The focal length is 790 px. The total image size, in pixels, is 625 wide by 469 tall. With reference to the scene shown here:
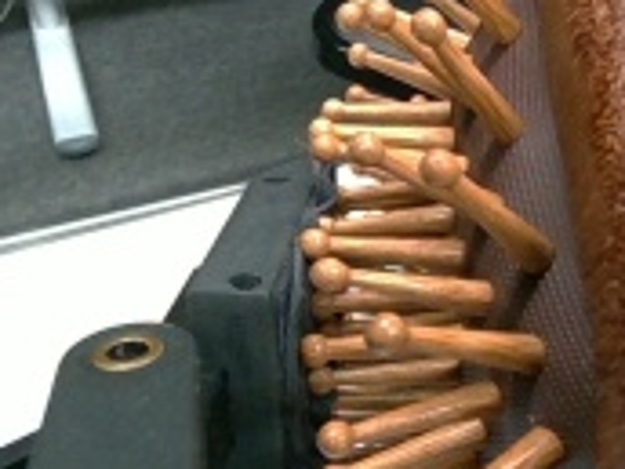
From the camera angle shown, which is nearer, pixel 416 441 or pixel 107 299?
pixel 416 441

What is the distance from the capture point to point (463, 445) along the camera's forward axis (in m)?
0.082

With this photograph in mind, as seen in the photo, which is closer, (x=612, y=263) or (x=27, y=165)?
(x=612, y=263)

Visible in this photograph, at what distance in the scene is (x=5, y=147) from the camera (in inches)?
54.83

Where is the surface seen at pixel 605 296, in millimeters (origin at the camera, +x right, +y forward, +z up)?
(25, 64, -5)

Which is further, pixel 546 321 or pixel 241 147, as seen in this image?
pixel 241 147

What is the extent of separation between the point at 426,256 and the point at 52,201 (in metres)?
1.283

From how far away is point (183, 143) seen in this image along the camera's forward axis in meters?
1.406

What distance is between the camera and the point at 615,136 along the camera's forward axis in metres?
0.066

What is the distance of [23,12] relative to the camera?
1667 mm

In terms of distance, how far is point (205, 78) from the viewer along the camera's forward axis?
1.536 metres

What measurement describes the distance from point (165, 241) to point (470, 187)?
0.344m

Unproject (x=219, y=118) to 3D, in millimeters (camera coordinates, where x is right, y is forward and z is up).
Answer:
(-159, 1454, 208)

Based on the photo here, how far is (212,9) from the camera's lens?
169.9cm

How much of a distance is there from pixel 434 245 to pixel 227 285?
2.5cm

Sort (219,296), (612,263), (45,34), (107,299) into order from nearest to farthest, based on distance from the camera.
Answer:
(612,263) → (219,296) → (107,299) → (45,34)

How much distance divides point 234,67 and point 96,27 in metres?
0.297

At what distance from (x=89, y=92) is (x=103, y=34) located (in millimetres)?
189

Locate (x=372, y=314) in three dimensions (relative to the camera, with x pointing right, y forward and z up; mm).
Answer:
(7, 89, -9)

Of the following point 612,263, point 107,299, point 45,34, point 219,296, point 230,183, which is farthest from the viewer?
point 45,34

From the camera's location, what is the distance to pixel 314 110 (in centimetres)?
147.6

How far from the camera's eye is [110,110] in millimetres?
1462
